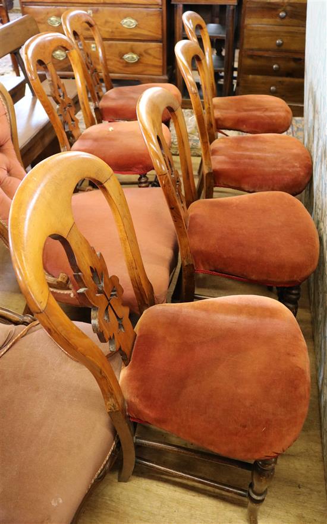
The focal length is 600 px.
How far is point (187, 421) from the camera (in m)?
1.238
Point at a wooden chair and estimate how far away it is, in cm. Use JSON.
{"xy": [230, 221], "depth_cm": 165.5}
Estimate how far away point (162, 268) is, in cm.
155.5
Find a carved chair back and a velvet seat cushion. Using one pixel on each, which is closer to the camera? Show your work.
Carved chair back: pixel (169, 169), depth ~ 147.7 cm
Velvet seat cushion: pixel (222, 375), depth ~ 127.9 cm
Compare the depths: 127.9 < 147.7
Answer: velvet seat cushion
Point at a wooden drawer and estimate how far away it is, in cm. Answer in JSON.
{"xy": [106, 21], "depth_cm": 317.2}
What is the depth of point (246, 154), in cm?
197.8
